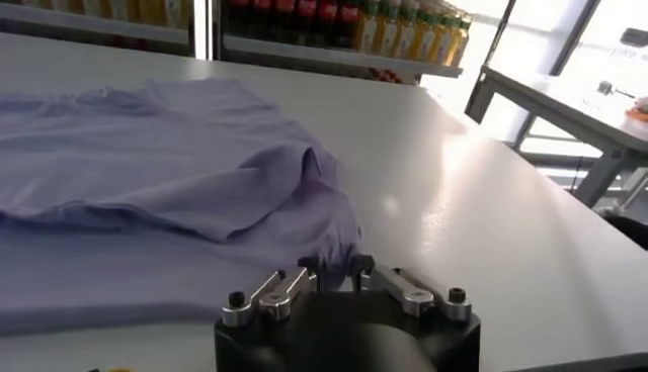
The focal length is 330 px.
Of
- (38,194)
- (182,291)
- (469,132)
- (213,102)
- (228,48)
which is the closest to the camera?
(182,291)

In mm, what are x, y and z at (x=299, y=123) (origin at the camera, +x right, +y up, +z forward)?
(-37, 83, 433)

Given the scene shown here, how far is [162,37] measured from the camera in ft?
3.279

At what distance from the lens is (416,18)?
3.837 feet

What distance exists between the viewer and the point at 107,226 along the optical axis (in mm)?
233

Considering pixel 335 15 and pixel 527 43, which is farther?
pixel 527 43

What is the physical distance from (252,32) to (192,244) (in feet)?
3.338

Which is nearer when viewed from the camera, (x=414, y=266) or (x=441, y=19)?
(x=414, y=266)

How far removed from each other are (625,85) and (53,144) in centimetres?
153.5

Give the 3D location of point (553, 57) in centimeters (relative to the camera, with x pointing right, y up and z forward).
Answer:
(146.2, 84.4, 212.5)

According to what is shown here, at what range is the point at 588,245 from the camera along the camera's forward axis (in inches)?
13.35

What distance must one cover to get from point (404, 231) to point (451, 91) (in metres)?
1.931

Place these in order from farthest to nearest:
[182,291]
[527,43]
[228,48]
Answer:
[527,43] > [228,48] > [182,291]

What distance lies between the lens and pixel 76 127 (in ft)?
1.097

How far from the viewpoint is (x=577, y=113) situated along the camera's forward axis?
0.816 meters

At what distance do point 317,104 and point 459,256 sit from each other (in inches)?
12.80

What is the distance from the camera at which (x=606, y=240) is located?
1.157 feet

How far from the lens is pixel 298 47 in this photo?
3.617 feet

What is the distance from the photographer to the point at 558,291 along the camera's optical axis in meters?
0.273

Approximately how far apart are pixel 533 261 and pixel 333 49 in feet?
3.359

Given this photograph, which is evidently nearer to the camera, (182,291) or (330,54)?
(182,291)

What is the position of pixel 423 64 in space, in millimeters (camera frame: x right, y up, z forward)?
(359, 459, 1230)

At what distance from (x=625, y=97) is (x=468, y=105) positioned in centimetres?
50.0
